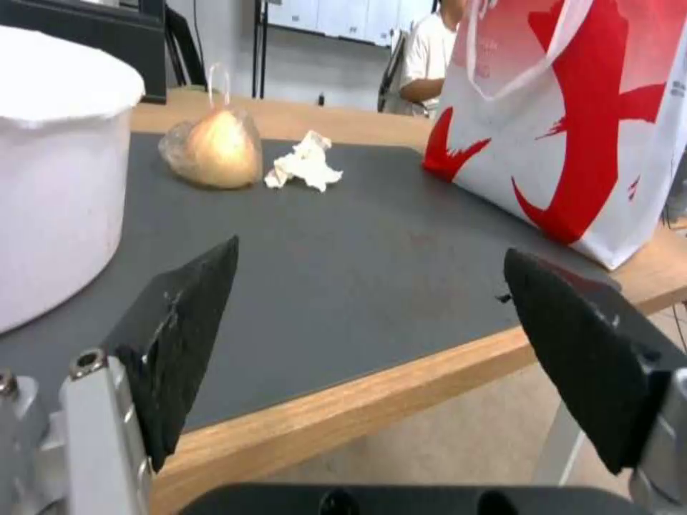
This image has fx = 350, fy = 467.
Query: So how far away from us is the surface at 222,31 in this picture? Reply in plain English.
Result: Around 102.1 inches.
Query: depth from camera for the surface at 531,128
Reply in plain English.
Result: Looks like 15.8 inches.
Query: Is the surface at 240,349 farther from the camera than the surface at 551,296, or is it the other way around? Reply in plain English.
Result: The surface at 240,349 lies farther out.
